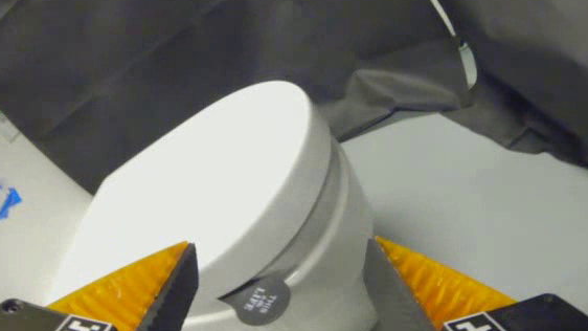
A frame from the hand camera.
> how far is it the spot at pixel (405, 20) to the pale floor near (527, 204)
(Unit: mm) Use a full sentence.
The estimated distance from the pale floor near (527, 204) to the spot at pixel (405, 20) is 690 mm.
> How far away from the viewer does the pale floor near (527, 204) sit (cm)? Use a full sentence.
The distance between the lens and the pale floor near (527, 204) is 50.6 cm.
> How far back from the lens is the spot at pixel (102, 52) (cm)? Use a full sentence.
The distance from the camera to the spot at pixel (102, 52) is 80.7 cm.
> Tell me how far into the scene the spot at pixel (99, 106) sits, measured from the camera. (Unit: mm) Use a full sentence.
In this image, the depth of the spot at pixel (99, 106) is roughly 914 mm.
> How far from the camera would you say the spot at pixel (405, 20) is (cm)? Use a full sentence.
The spot at pixel (405, 20) has a depth from the camera of 86.8 cm.
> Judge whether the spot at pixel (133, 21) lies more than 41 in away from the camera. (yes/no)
No
